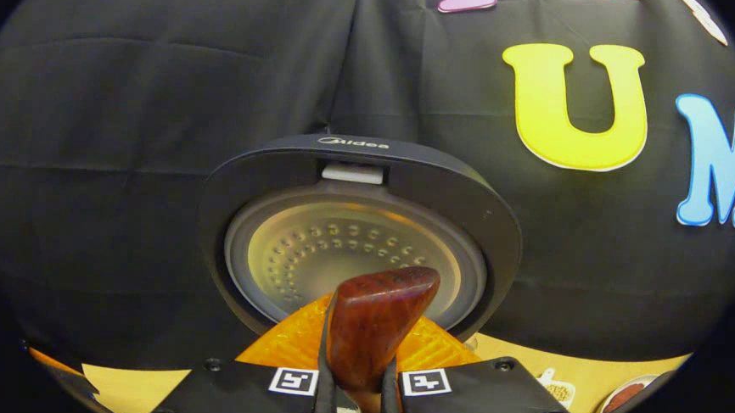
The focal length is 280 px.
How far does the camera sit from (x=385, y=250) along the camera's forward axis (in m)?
0.17

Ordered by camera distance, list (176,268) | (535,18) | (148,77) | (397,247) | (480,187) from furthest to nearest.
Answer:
(176,268) → (148,77) → (535,18) → (397,247) → (480,187)

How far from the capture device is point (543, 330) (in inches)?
17.46

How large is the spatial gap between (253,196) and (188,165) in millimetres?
710

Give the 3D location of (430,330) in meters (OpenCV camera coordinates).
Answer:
(0.027, 0.060, 0.103)

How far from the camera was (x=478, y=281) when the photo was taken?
0.16 metres

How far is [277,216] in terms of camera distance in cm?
16.2

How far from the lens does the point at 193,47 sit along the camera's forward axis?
0.57 m

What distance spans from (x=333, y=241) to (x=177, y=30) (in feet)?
3.00

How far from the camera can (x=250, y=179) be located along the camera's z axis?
0.451 feet

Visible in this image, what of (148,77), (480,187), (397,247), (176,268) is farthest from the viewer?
(176,268)

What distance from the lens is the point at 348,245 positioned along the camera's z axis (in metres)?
0.18

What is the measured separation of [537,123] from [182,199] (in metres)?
0.94

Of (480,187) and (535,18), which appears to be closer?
(480,187)

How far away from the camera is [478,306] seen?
0.17 meters

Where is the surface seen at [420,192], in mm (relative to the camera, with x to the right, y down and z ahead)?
(26, -7, 133)

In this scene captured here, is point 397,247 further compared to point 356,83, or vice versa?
point 356,83

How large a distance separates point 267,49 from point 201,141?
1.336 ft

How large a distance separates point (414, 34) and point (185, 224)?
3.046 ft

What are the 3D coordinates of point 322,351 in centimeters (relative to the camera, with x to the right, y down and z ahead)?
(-1.7, 6.3, 8.8)

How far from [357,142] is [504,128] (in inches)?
19.04

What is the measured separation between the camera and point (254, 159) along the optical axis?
0.13 metres

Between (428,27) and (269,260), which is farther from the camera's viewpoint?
(428,27)
